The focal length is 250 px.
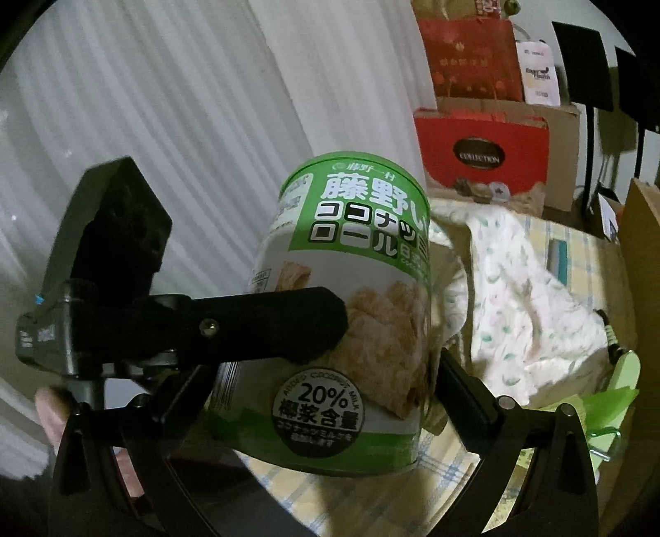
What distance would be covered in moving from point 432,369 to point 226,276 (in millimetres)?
452

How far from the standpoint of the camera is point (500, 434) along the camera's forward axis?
51mm

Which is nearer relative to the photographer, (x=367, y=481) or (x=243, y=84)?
(x=367, y=481)

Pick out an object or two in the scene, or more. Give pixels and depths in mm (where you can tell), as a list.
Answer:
- red box (483, 153): 435 mm
- white patterned cloth (520, 298)

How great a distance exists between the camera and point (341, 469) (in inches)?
2.49

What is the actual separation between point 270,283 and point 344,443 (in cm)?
6.2

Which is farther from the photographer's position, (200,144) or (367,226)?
(200,144)

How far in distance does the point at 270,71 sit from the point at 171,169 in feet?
0.685

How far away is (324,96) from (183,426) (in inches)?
16.31

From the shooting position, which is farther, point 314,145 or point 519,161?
point 519,161

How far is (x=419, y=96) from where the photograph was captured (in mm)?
497

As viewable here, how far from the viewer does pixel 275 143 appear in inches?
13.17

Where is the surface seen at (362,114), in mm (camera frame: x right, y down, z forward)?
(58, -268, 381)

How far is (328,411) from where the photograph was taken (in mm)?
69

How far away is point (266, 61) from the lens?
0.248 m

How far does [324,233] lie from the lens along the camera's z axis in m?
0.096

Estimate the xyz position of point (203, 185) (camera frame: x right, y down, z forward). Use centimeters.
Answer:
(-20.3, -13.5, 35.8)

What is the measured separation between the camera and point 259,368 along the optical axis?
3.00 inches
